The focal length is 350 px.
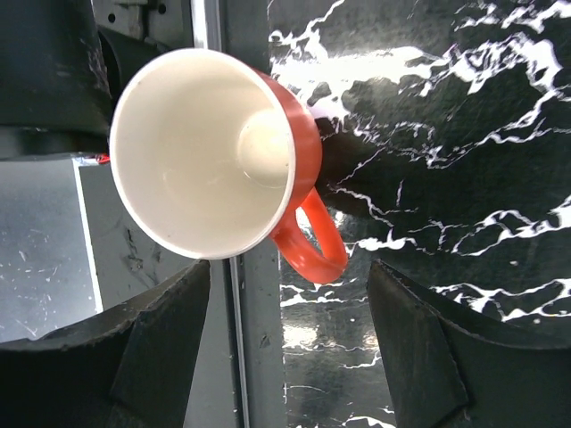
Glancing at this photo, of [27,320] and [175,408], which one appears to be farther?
[27,320]

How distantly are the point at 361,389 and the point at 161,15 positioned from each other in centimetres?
29.5

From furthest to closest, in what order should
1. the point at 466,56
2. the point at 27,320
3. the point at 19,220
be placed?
1. the point at 27,320
2. the point at 19,220
3. the point at 466,56

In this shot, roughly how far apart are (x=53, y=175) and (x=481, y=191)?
320mm

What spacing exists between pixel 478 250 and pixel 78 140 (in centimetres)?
22.1

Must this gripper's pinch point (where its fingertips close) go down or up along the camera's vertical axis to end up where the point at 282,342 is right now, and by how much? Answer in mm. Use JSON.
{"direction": "down", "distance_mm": 76}

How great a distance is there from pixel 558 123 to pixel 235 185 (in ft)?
0.59

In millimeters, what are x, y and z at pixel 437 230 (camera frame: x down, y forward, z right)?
(8, 216, 92)

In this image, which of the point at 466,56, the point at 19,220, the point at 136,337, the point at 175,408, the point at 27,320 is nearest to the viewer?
the point at 136,337

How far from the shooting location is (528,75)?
185 mm

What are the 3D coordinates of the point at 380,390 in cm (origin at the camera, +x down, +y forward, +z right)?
(12.5, 25.0, 6.6)

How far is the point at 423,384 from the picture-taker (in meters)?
0.09

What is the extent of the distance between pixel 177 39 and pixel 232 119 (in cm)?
8.1

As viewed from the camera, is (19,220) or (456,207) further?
(19,220)

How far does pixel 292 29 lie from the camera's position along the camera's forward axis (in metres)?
0.21

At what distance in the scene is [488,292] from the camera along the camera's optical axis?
215 millimetres

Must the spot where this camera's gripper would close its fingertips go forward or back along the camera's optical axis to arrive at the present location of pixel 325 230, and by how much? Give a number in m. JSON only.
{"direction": "forward", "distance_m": 0.041}

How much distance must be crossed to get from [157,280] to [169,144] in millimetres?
150

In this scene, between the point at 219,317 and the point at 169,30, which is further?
the point at 219,317

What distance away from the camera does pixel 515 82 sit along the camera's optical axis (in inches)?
7.37

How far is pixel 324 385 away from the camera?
263 millimetres

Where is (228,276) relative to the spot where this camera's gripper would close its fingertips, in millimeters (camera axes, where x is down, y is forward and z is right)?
(26, 118, -44)

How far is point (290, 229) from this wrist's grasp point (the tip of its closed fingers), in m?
0.02

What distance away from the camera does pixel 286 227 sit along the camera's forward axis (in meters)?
0.16

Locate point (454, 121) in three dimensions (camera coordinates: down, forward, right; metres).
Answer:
(-0.055, 0.200, 0.095)

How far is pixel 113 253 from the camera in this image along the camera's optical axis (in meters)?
0.29

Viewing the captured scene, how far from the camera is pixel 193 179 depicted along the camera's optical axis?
0.586 ft
